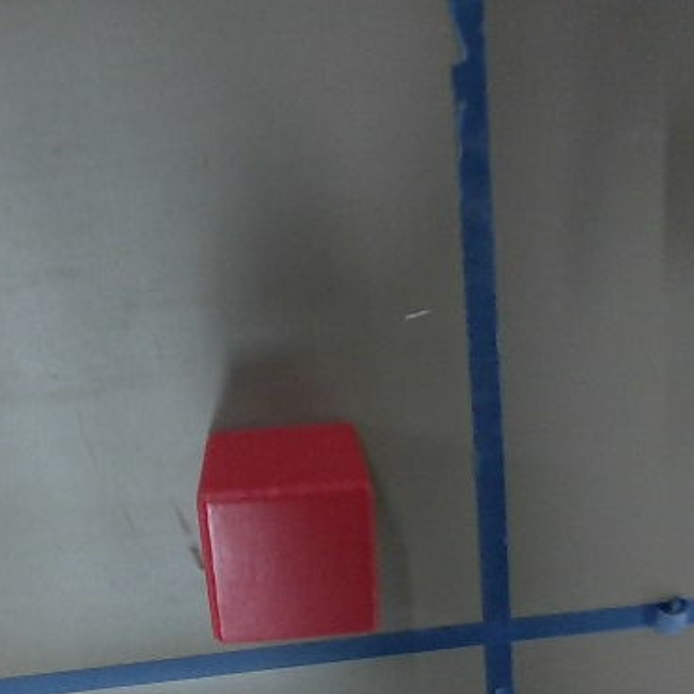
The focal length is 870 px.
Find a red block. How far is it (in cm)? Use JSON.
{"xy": [287, 526], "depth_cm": 24.7}
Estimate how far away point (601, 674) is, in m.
0.32
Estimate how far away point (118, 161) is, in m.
0.26
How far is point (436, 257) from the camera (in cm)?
26.5
